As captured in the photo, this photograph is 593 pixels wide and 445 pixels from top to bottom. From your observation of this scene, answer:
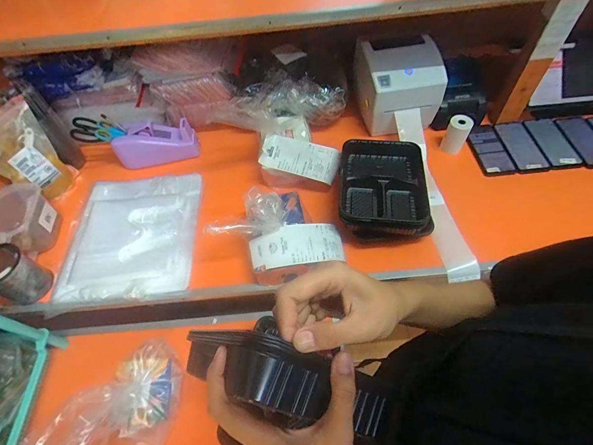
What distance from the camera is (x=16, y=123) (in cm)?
67.7

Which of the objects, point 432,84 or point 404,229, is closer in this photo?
point 404,229

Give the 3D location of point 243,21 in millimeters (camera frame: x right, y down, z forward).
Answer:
(-97, -368, 576)

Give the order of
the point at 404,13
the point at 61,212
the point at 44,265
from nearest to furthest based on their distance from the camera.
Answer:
the point at 404,13, the point at 44,265, the point at 61,212

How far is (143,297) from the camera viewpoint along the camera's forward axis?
607mm

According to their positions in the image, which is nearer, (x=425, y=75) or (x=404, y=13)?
(x=404, y=13)

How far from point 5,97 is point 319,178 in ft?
2.304

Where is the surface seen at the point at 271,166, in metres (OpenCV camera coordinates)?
(-0.057, -0.128, 0.715)

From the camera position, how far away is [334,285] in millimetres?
250

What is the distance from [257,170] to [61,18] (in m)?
0.747

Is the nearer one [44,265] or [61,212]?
[44,265]

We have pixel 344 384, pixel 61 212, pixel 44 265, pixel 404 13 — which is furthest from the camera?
pixel 61 212

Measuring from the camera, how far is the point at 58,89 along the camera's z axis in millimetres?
760

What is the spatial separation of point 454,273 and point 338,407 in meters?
0.475

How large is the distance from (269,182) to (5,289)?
0.551 m

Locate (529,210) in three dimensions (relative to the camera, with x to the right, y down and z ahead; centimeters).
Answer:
(54.3, -2.8, 73.0)

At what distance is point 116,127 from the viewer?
2.555ft

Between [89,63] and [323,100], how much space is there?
1.833ft

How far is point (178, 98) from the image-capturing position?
2.697ft

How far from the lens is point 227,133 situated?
0.850 m

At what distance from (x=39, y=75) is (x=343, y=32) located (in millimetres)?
721

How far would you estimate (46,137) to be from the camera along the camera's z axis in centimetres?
72.3

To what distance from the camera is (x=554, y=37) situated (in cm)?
62.4
